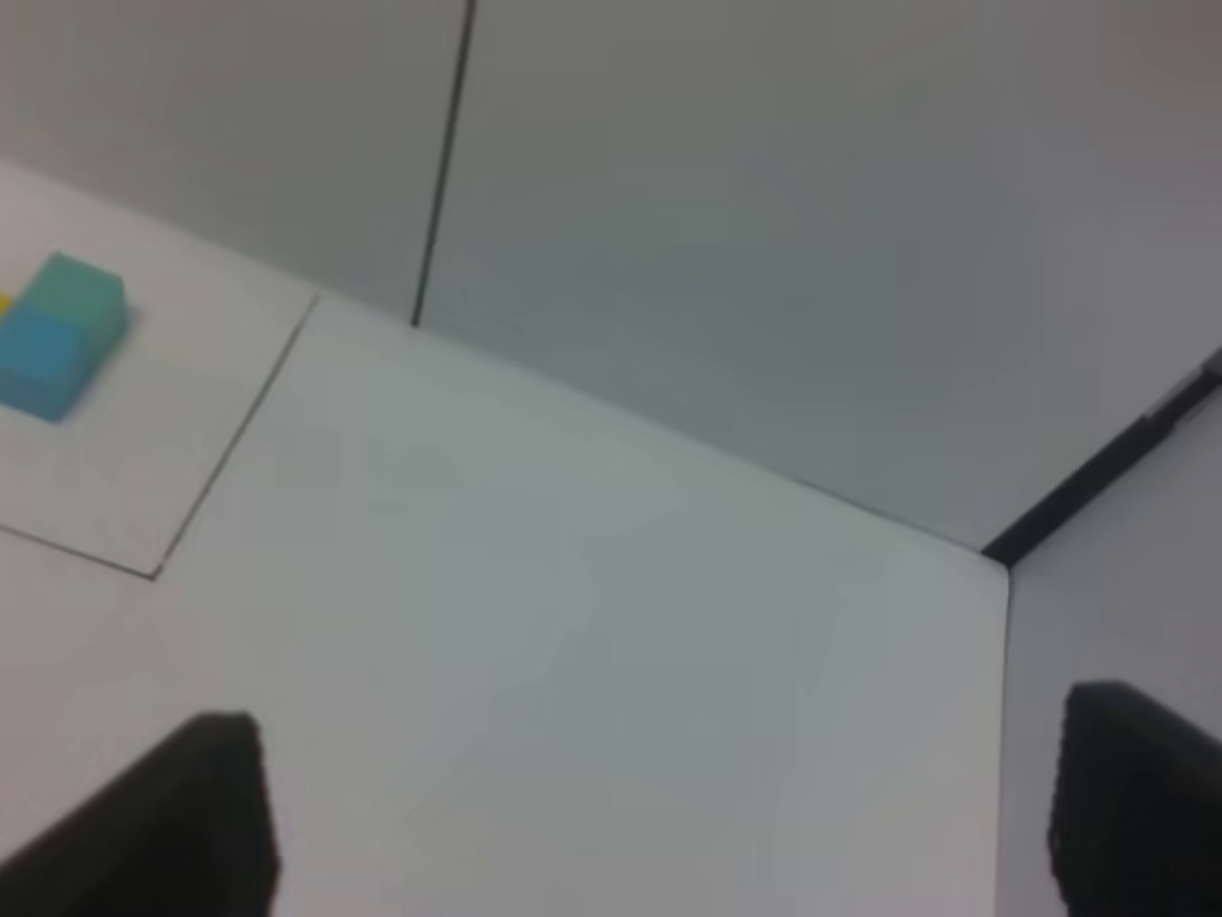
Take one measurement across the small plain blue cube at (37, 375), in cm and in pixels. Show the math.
True span ~ 5.2 cm
Endpoints: (27, 412), (55, 318)
Span in pixels = sqrt((55 - 27)**2 + (412 - 318)**2) = 98 px
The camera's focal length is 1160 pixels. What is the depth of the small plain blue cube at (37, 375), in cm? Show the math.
Distance = focal length * true span / span in pixels = 1160 * 5.2 / 98 = 61.6 cm
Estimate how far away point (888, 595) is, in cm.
73.8
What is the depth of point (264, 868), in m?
0.116
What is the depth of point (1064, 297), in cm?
60.3
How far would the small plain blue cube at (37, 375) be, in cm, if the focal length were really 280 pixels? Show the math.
Distance = focal length * true span / span in pixels = 280 * 5.2 / 98 = 14.9 cm
